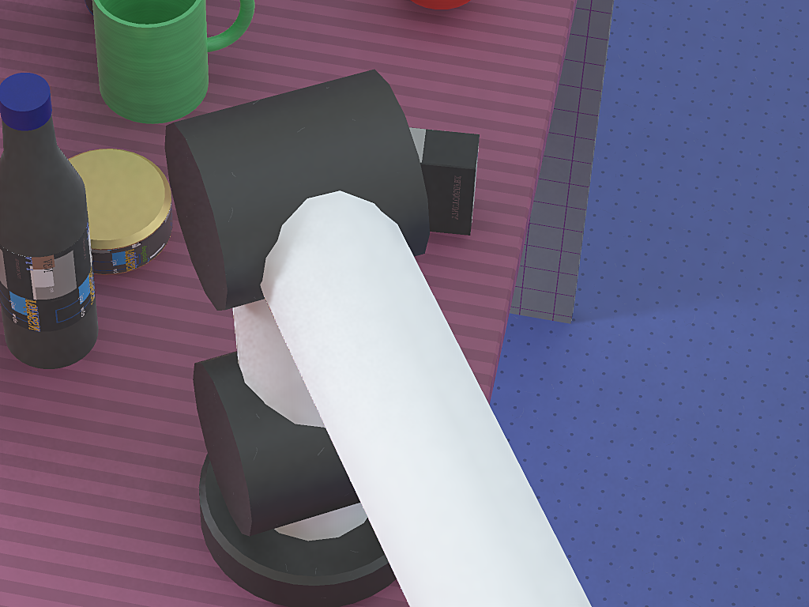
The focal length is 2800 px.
Taking depth into account, the bottle at (42,235) and pixel (223,375) are 0.5 ft apart.
Taking depth into account, the can at (124,209) and pixel (551,578) are 1.8 ft apart.
Taking depth into account, pixel (468,448) and pixel (535,223) are 4.4 ft apart.
Taking depth into account, pixel (97,225) and pixel (299,531) are 0.9 ft apart.
The distance between the lens and the can at (124,209) is 6.0 ft.
Between pixel (9,308) and pixel (535,223), the one lying at greater depth is pixel (535,223).
In this image, the depth of the bottle at (42,235) is roughly 5.5 ft.
Along the camera's viewing axis, pixel (468,448) is 4.6 ft out.
